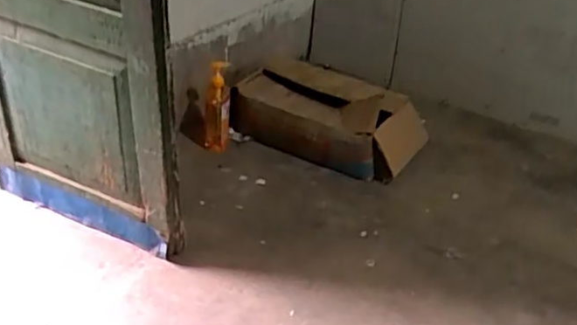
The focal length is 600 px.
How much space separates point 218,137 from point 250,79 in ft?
0.982

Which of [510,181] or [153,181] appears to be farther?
[510,181]

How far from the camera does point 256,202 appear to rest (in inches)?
64.98

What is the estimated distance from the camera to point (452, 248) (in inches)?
58.56

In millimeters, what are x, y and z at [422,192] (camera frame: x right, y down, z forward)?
(376, 85, 1677)

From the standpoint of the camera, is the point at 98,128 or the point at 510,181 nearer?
the point at 98,128

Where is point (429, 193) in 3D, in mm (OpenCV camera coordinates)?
(394, 87, 1668)

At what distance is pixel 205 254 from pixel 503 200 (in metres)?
0.786

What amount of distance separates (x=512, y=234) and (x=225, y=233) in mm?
727

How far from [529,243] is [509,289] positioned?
150 mm

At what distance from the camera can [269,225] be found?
1.577 meters

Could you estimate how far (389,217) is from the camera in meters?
1.588

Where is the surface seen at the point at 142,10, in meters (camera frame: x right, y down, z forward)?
(-0.267, -0.278, 1.142)

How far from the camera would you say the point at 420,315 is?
1328 millimetres

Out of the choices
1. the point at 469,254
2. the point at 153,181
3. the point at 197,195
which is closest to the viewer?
the point at 153,181

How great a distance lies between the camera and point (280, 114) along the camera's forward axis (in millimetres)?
1800

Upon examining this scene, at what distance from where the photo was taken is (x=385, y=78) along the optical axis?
2496mm

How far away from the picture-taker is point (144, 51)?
45.76 inches

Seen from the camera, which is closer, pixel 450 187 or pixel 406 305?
pixel 406 305

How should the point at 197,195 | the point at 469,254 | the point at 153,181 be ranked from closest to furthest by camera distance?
1. the point at 153,181
2. the point at 469,254
3. the point at 197,195

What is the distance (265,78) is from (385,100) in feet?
1.500

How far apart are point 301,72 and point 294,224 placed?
60.0 centimetres

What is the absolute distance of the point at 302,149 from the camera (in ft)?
5.834
